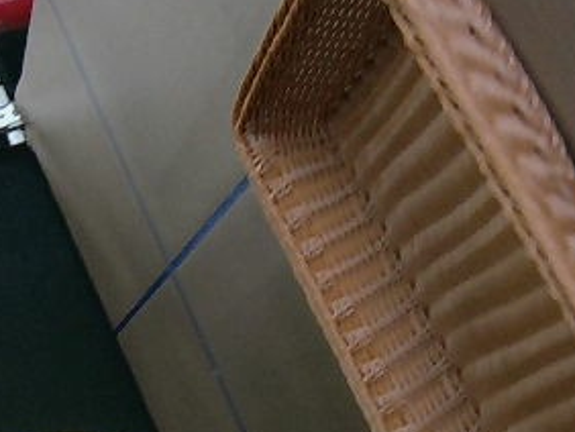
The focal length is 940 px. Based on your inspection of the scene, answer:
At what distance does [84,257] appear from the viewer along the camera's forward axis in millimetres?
1503

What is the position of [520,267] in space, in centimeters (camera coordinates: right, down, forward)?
(13.0, 2.9, 53.1)

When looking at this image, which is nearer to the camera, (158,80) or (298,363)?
(298,363)

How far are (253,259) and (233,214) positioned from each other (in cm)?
4.7

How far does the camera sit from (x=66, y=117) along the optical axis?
4.290 ft

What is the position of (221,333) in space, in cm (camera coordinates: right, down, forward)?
(-7.3, 12.9, 103.0)

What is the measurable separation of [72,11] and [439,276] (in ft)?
2.245

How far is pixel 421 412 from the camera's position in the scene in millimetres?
618

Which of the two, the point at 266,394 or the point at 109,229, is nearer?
the point at 266,394

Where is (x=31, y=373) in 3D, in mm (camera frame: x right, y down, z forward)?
(-399, 246, 1442)

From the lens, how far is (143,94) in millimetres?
1000

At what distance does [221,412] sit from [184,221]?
26.1 cm

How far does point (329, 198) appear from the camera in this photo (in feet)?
2.130

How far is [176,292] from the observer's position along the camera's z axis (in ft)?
3.717

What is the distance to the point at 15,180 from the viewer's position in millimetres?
1533

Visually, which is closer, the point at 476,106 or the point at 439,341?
the point at 476,106

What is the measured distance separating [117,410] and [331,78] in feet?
3.241

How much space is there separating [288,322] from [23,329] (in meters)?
0.733

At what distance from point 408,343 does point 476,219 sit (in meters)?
0.116

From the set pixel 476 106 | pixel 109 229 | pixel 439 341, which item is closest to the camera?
pixel 476 106

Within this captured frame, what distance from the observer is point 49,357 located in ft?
4.780

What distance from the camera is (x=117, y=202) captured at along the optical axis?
1224mm

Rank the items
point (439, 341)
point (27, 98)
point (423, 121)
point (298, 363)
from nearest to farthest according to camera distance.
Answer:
point (423, 121) → point (439, 341) → point (298, 363) → point (27, 98)
